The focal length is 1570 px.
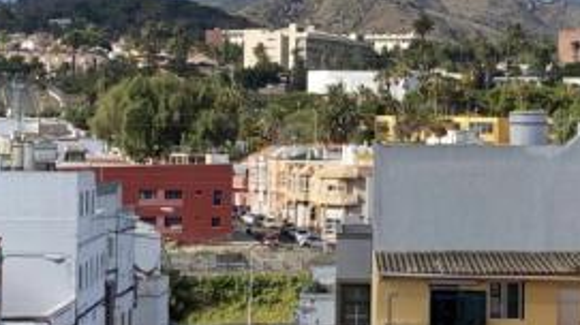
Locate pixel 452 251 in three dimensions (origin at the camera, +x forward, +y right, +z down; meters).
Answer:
(30.60, 3.18, 1.74)

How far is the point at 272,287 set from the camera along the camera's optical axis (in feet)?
229

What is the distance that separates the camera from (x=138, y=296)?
60.3 meters

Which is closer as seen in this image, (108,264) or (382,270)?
(382,270)

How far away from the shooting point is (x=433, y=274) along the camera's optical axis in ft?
93.4

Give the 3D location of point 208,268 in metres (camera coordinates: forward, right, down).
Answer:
(73.50, -3.77, 4.93)

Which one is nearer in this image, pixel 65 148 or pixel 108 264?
pixel 108 264

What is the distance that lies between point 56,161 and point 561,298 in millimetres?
30385

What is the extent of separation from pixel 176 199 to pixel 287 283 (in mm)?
11705

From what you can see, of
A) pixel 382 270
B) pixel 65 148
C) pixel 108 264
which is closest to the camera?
pixel 382 270

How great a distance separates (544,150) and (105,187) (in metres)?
24.8

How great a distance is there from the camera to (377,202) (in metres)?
30.6

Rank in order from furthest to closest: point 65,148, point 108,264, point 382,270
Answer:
point 65,148, point 108,264, point 382,270

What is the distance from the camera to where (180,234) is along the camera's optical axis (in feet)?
264

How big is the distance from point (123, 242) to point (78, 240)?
9634mm

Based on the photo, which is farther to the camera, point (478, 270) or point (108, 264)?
point (108, 264)

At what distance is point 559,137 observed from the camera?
2681 inches

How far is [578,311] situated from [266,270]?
4448cm

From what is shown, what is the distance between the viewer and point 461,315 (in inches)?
1134

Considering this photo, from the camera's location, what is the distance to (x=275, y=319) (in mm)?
68250

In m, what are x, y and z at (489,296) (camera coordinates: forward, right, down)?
(28.71, 3.65, 2.46)

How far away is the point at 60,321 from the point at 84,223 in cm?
426

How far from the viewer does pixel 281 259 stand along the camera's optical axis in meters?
76.6
